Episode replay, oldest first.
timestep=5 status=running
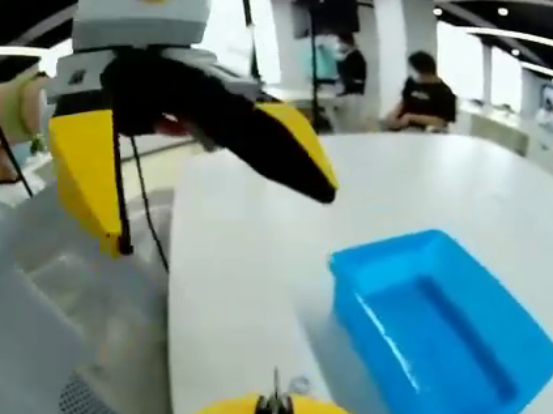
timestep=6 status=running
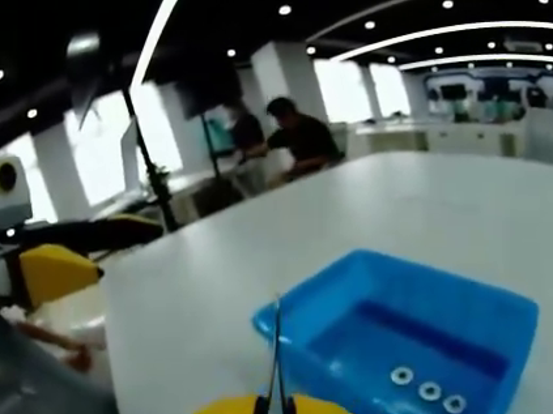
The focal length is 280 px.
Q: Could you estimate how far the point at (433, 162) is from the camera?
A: approximately 79.1 cm
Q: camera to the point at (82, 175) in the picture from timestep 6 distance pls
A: approximately 321.7 cm
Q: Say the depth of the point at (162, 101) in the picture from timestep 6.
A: approximately 373.1 cm
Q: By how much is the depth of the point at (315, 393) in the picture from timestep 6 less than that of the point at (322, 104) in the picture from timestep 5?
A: 187.3 cm
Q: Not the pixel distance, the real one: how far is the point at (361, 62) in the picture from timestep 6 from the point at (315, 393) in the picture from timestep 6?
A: approximately 628.7 cm
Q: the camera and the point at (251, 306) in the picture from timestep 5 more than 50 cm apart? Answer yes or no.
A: no
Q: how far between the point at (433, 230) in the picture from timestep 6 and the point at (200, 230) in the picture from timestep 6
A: approximately 50.7 cm
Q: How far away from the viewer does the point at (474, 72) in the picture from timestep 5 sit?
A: approximately 378.9 cm
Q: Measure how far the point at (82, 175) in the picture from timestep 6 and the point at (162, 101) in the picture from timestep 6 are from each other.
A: approximately 158.3 cm
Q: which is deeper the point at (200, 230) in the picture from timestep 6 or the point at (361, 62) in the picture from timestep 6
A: the point at (361, 62) in the picture from timestep 6
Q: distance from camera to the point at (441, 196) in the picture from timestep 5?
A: approximately 41.1 cm
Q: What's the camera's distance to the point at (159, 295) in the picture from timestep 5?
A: approximately 25.2 cm
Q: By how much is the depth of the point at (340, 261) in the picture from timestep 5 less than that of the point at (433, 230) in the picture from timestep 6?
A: 15.0 cm
